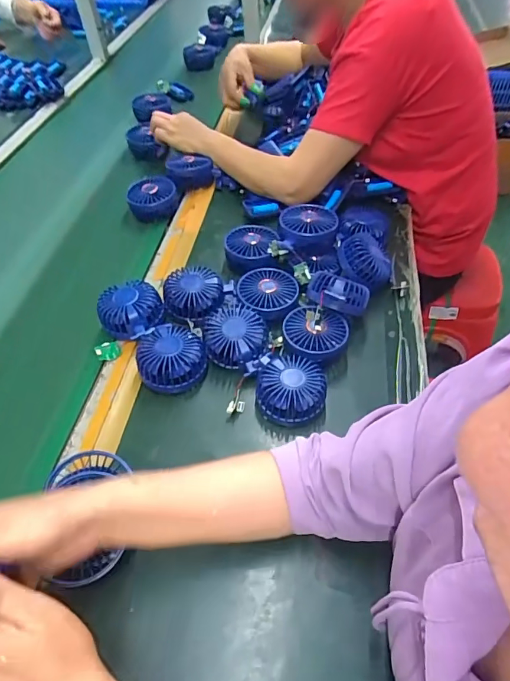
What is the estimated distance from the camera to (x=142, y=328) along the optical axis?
0.608m

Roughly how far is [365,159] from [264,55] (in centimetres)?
36.8

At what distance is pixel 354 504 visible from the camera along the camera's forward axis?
0.360m

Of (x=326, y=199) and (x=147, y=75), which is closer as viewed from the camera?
(x=326, y=199)

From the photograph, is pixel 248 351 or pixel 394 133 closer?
pixel 248 351

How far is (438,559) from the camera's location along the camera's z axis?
0.259m

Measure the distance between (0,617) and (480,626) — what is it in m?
0.282

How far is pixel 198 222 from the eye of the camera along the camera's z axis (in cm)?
81.2

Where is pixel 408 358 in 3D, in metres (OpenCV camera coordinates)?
(0.218, 0.028, 0.612)

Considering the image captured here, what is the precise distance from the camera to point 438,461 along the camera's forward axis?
264 mm

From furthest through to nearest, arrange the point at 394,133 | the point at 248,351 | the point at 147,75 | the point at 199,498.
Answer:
the point at 147,75
the point at 394,133
the point at 248,351
the point at 199,498

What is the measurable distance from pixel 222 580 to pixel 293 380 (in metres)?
0.232

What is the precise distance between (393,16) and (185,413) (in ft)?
2.039

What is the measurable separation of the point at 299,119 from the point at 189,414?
0.771 meters

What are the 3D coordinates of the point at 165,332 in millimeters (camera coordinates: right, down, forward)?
(-113, -6, 585)

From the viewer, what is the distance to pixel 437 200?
2.757ft

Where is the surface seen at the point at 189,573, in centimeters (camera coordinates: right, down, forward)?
(-6.4, 23.1, 42.0)

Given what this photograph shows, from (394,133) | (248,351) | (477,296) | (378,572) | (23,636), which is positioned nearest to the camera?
(23,636)

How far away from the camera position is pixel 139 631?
38.2 cm

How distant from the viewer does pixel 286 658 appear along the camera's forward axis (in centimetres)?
37.0

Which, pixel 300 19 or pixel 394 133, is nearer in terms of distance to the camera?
pixel 394 133

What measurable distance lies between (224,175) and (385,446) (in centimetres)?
68.0

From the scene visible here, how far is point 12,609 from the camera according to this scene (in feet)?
0.894
